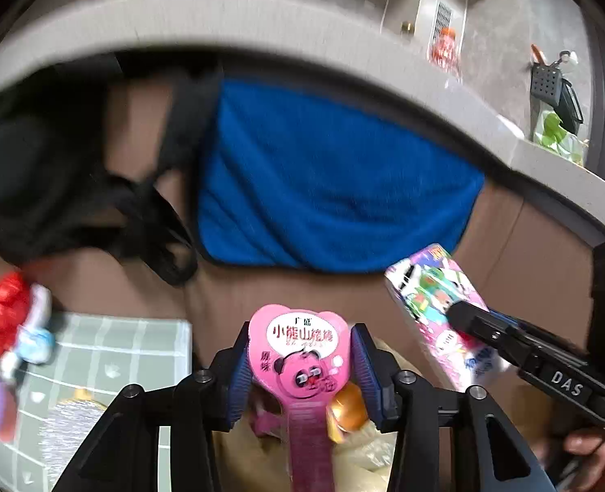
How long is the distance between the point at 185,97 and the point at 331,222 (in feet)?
0.568

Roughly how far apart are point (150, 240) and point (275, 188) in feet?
0.368

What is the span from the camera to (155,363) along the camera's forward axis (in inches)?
7.92

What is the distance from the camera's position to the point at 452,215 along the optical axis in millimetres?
288

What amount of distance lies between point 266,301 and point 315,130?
191mm

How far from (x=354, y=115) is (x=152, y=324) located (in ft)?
0.991

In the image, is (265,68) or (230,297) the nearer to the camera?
(265,68)

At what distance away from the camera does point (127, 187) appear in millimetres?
161

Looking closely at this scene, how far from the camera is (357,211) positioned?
24.7 centimetres

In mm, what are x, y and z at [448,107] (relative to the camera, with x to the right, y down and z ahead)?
(149, -146, 197)

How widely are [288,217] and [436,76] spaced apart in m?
0.206

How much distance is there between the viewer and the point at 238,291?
0.868 feet

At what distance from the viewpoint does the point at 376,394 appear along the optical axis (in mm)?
67

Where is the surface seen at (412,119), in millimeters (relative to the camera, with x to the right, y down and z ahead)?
(112, -132, 215)

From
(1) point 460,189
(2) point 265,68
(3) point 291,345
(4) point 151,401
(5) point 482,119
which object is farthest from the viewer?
(1) point 460,189

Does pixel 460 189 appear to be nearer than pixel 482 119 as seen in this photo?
No

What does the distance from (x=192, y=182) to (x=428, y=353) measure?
0.217m

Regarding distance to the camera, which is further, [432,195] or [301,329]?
[432,195]

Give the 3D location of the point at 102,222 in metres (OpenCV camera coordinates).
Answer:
(-0.190, -0.026, 0.182)

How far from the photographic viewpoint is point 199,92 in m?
0.141

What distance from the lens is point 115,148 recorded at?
0.155m

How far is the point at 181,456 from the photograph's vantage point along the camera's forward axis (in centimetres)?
3.8

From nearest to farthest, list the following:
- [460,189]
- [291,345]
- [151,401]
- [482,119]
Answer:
[151,401] → [291,345] → [482,119] → [460,189]
